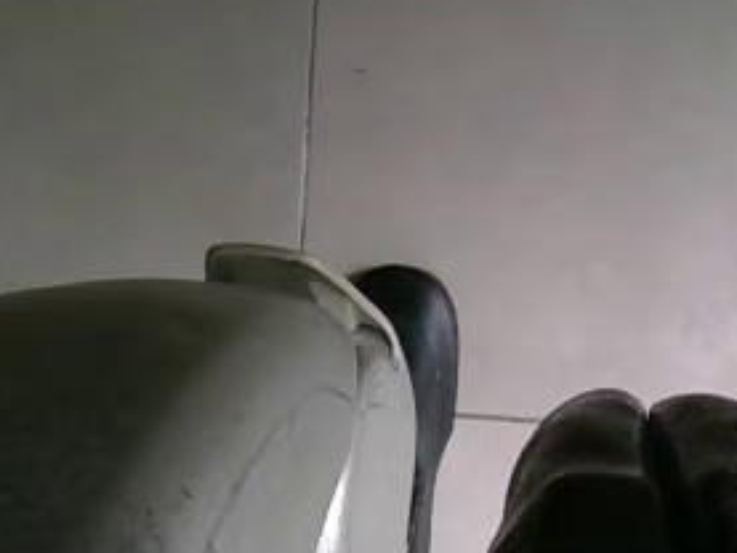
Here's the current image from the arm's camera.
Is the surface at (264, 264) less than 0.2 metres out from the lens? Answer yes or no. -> No.
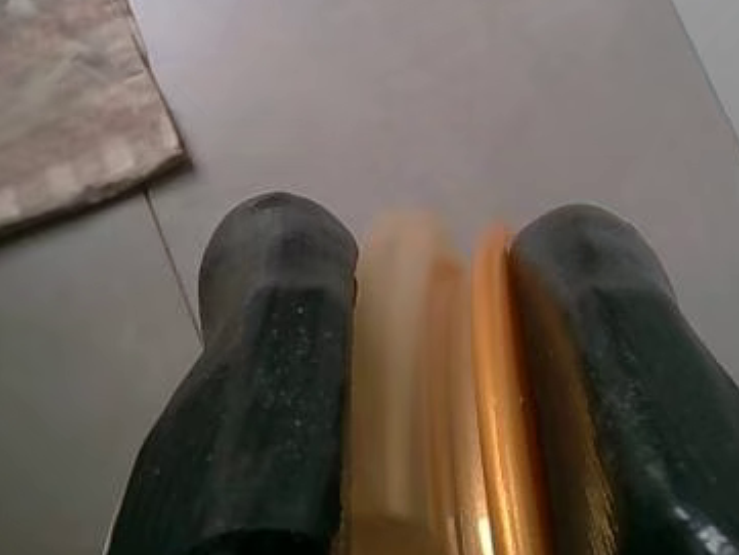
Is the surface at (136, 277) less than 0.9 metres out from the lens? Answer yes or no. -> Yes.
